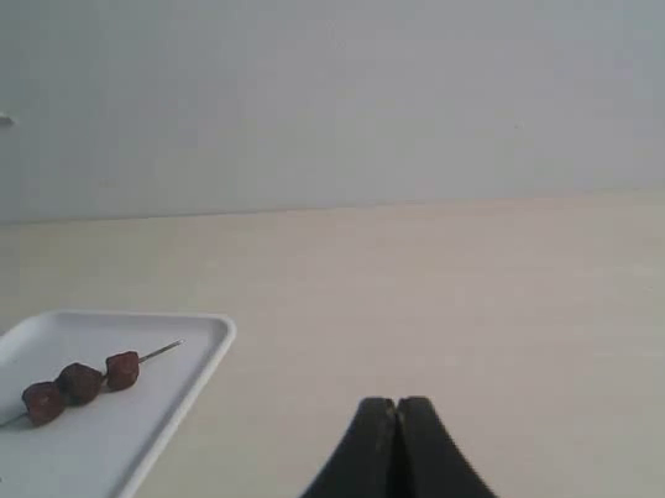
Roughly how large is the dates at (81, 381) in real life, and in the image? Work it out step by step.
Actual size: about 2.9 cm
Edges: (72, 363), (91, 401)
Size in pixels = sqrt((91 - 72)^2 + (401 - 363)^2) = 42 px
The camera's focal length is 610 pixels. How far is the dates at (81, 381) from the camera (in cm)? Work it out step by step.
Depth = focal length * actual size / size in pixels = 610 * 2.9 / 42 = 42.1 cm
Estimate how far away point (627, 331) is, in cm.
44.4
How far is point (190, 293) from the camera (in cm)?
54.8
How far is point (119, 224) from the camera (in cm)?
69.1
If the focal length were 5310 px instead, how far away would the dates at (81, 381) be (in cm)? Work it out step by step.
Depth = focal length * actual size / size in pixels = 5310 * 2.9 / 42 = 366.6 cm
